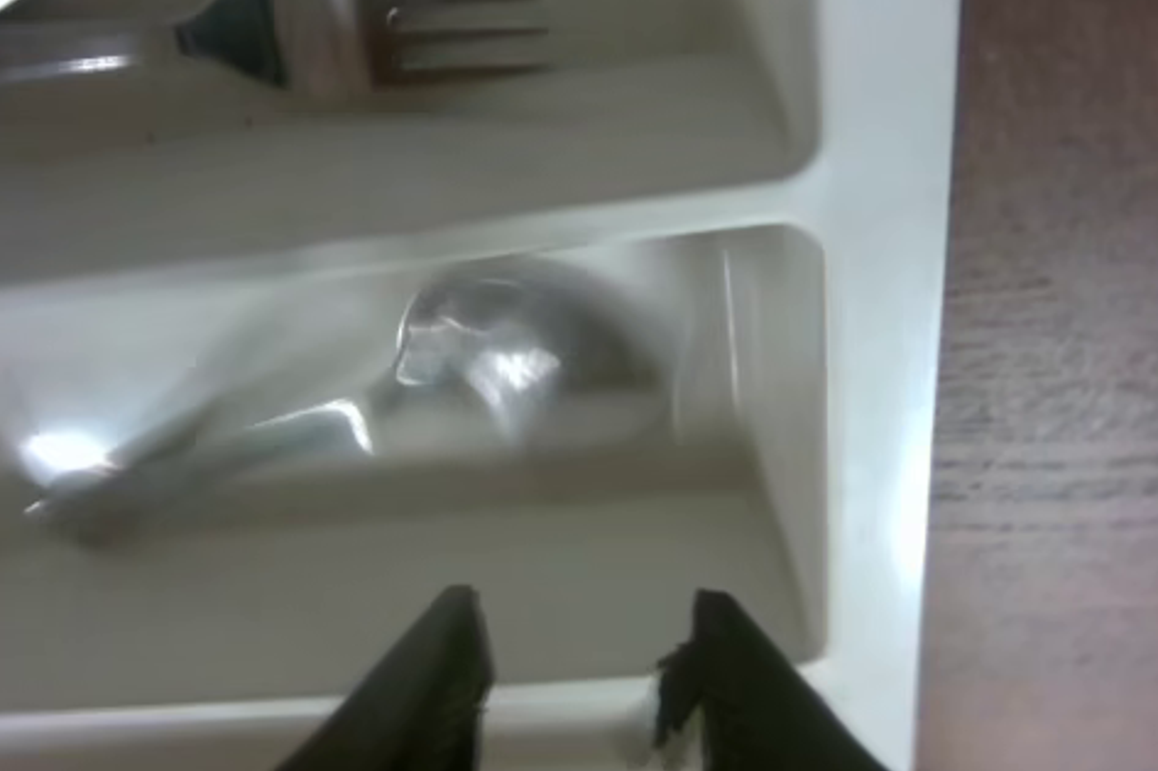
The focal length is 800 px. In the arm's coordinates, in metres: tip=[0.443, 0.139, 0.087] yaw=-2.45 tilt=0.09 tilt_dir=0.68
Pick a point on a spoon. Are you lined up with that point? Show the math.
Spoon: pixel (515, 341)
Where the gripper would land: (617, 324)
Gap right in the image ≈ -0.023 m
Gap up in the image ≈ -0.004 m
Image right, in the arm's axes = (cos(yaw), sin(yaw)) = (cos(-2.45), sin(-2.45)) = (-0.770, -0.638)
Image up, in the arm's axes = (-sin(yaw), cos(yaw)) = (0.638, -0.770)
Move = gap right × image right + gap up × image up = -0.023 × (-0.770, -0.638) + (-0.004) × (0.638, -0.770) = (0.015, 0.018) m
Target = tip + move = (0.443, 0.139) + (0.015, 0.018) = (0.458, 0.157) m
Length of the move = √(0.015² + 0.018²) = 0.023 m
Lined up (within 0.02 m)? 0.023 ≥ 0.02, so no
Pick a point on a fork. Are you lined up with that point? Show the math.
Fork: pixel (324, 23)
Where the gripper would land: (617, 324)
Gap right in the image ≈ -0.056 m
Gap up in the image ≈ 0.063 m
Image right, in the arm's axes = (cos(yaw), sin(yaw)) = (cos(-2.45), sin(-2.45)) = (-0.770, -0.638)
Image up, in the arm's axes = (-sin(yaw), cos(yaw)) = (0.638, -0.770)
Move = gap right × image right + gap up × image up = -0.056 × (-0.770, -0.638) + 0.063 × (0.638, -0.770) = (0.083, -0.013) m
Target = tip + move = (0.443, 0.139) + (0.083, -0.013) = (0.526, 0.126) m
Length of the move = √(0.083² + (-0.013)²) = 0.084 m
Lined up (within 0.02 m)? 0.084 ≥ 0.02, so no
